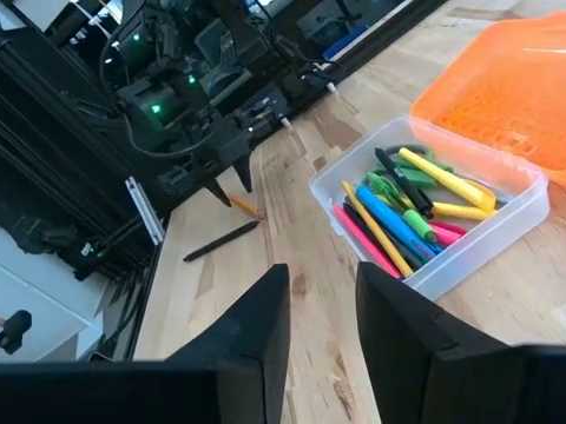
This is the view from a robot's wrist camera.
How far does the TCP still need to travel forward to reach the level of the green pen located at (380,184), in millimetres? 266 millimetres more.
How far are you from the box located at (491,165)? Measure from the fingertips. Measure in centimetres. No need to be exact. I estimate 25 centimetres.
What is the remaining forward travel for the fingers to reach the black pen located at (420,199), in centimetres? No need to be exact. Around 21 centimetres forward.
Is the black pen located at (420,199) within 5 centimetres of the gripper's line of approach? no
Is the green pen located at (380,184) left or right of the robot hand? Right!
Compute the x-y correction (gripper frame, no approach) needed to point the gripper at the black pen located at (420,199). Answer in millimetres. To center the black pen located at (420,199) on the tool axis, the gripper moves 104 millimetres right and 48 millimetres down.
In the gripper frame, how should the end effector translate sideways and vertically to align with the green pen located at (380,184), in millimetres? Move the gripper 82 millimetres right and 50 millimetres down.
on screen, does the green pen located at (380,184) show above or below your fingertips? The green pen located at (380,184) appears above the fingertips in the photo.
